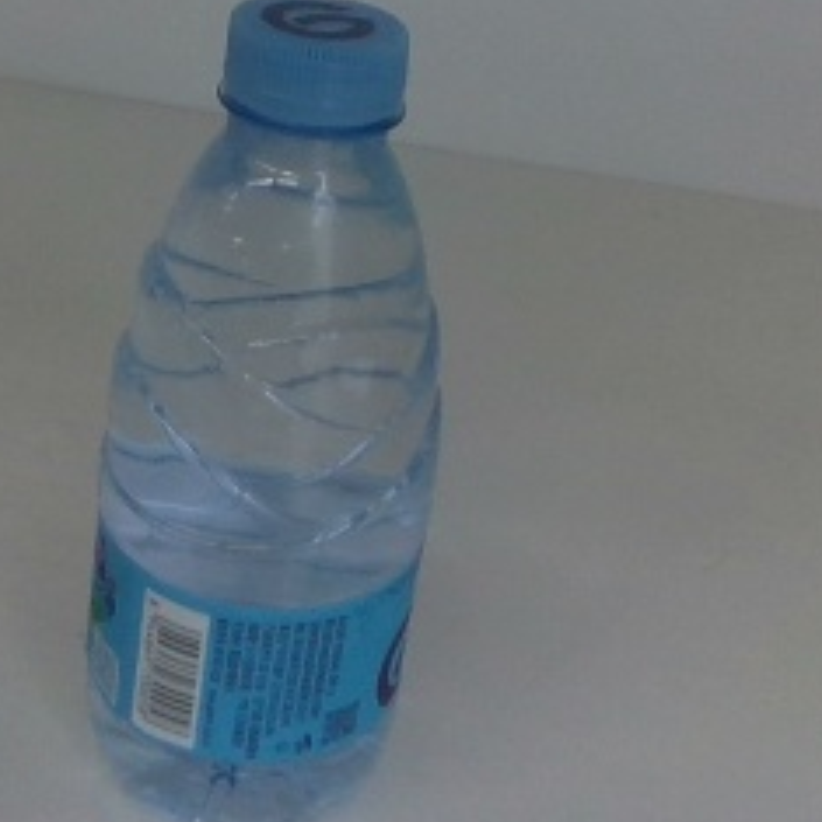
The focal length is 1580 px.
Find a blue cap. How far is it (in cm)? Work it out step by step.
Position in the image: (316, 47)
Edge pixels: (229, 53), (402, 75)
Size in pixels = √((402 − 229)² + (75 − 53)²) = 174 px
Physical size ≈ 3.0 cm
Distance = focal length × physical size ÷ size in pixels = 1580 × 3.0 ÷ 174 = 27.2 cm
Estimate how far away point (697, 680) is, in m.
0.379
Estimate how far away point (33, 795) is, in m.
0.317
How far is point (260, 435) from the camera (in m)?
0.275
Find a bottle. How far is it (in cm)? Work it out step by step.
Position in the image: (271, 442)
Edge pixels: (113, 394), (439, 435)
Size in pixels = √((439 − 113)² + (435 − 394)²) = 329 px
Physical size ≈ 6.2 cm
Distance = focal length × physical size ÷ size in pixels = 1580 × 6.2 ÷ 329 = 29.8 cm
